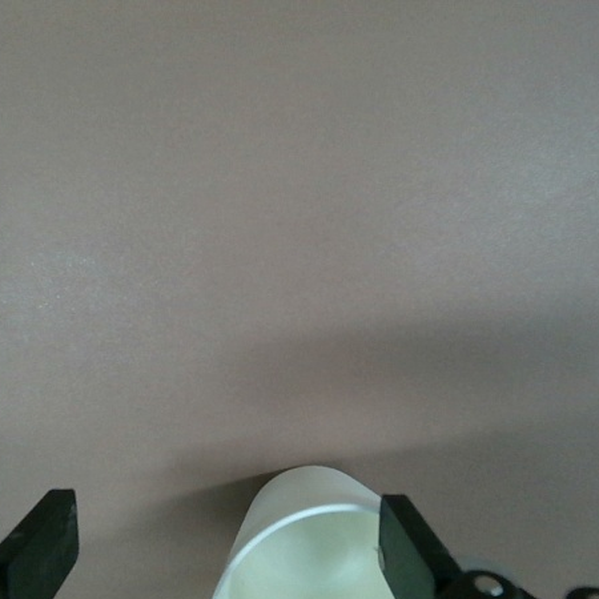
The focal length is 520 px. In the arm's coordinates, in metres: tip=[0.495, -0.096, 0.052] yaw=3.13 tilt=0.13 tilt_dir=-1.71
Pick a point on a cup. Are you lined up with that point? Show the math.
Cup: pixel (302, 578)
Where the gripper would land: (235, 473)
Error right in the image ~ 0.029 m
Error up in the image ~ -0.046 m
Image right, in the arm's axes = (cos(yaw), sin(yaw)) = (cos(3.13), sin(3.13)) = (-1.000, 0.012)
Image up, in the arm's axes = (-sin(yaw), cos(yaw)) = (-0.012, -1.000)
Move = error right * image right + error up * image up = 0.029 * (-1.000, 0.012) + (-0.046) * (-0.012, -1.000) = (-0.028, 0.046) m
Target = tip + move = (0.495, -0.096) + (-0.028, 0.046) = (0.467, -0.050) m
Distance to move = sqrt((-0.028)**2 + 0.046**2) = 0.054 m
Lined up (within 0.02 m)? 0.054 >= 0.02, so no
